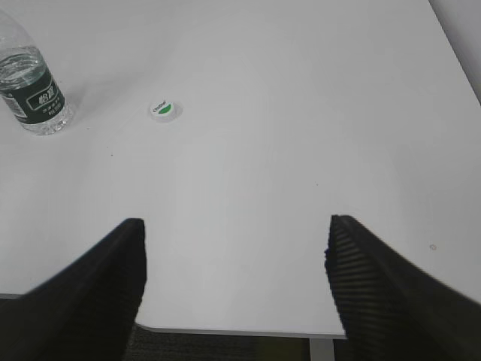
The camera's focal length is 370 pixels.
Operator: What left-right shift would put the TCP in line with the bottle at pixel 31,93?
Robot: Left 22.4 cm.
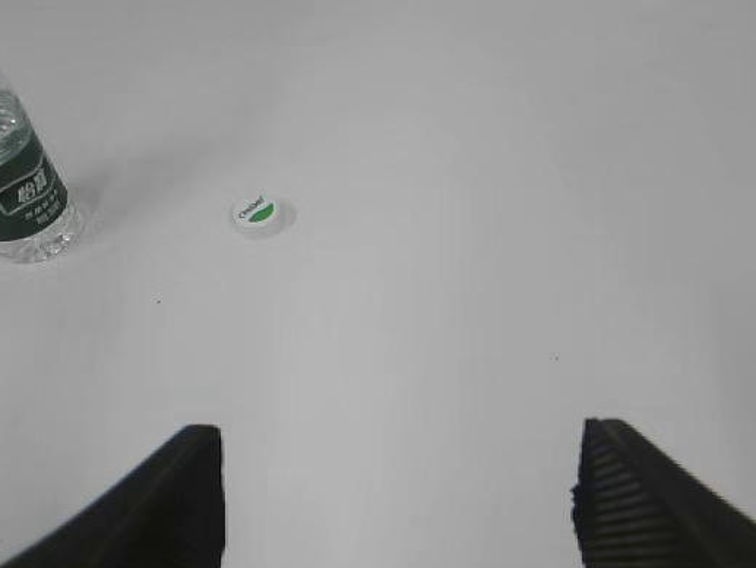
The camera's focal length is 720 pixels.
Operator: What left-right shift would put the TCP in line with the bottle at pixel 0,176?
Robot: Left 22.3 cm.
